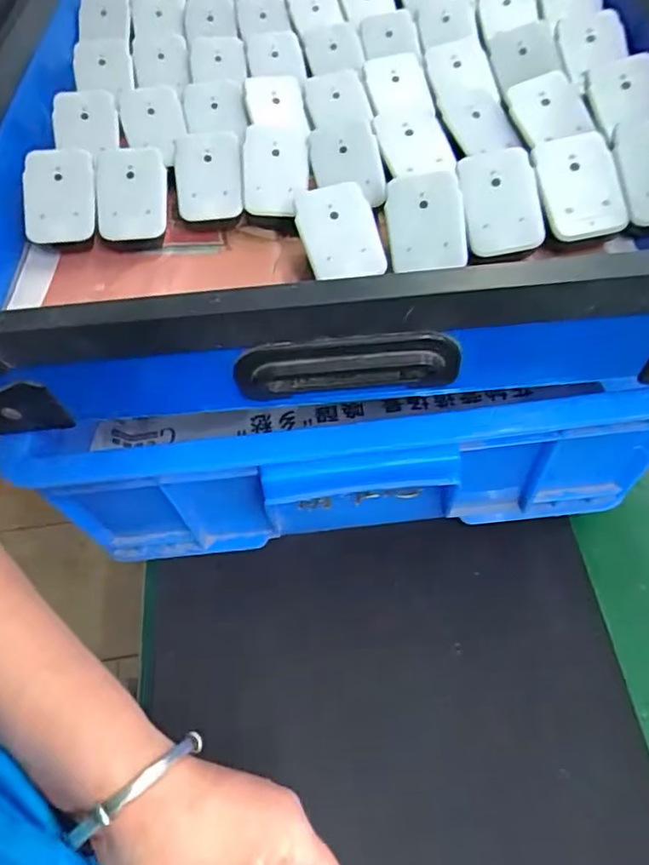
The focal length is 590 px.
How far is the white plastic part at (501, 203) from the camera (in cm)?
35.4
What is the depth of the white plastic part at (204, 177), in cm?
40.0
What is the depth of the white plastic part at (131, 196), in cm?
39.1
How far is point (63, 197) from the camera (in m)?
0.380
